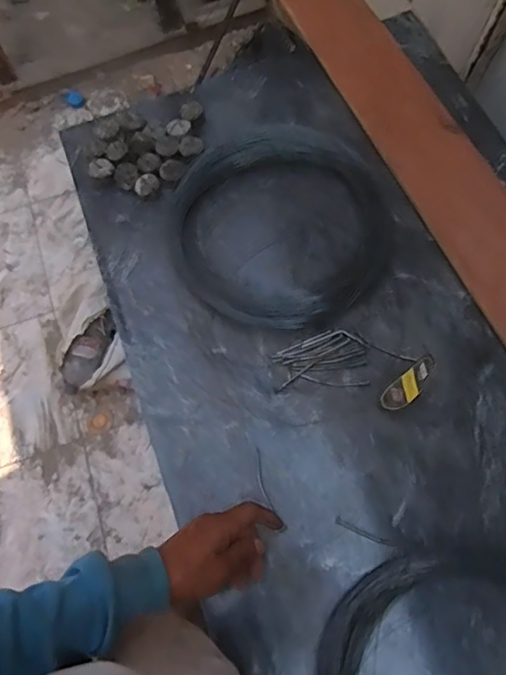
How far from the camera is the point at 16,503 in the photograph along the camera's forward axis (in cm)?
139.1

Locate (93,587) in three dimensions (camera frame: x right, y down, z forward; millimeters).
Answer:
(-129, 202, 448)

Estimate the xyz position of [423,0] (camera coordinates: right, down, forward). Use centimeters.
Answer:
(33.8, -66.5, 108.1)

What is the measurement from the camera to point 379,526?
62.3 cm

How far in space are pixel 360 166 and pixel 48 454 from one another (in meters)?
1.09

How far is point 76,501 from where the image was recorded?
55.02 inches

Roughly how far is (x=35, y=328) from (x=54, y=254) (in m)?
0.25

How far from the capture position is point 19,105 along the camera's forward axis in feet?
6.10

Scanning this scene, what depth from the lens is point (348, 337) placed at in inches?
27.52

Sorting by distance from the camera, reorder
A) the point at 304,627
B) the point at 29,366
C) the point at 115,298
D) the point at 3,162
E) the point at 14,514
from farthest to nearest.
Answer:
the point at 3,162
the point at 29,366
the point at 14,514
the point at 115,298
the point at 304,627

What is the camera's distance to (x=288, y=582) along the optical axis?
23.79 inches

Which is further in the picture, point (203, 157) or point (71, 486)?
point (71, 486)

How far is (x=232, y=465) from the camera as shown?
65.5 centimetres

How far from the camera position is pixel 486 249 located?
2.371ft

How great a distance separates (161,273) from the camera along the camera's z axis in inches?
29.81

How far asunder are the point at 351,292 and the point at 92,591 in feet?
1.48

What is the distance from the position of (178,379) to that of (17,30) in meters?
1.99

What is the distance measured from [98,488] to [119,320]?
802mm

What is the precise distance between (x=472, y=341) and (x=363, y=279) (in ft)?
0.51

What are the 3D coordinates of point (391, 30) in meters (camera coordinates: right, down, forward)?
(0.223, -0.493, 0.879)

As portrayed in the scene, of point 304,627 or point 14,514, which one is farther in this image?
point 14,514

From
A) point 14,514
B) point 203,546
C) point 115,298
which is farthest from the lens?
point 14,514

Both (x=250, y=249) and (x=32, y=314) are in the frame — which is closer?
(x=250, y=249)
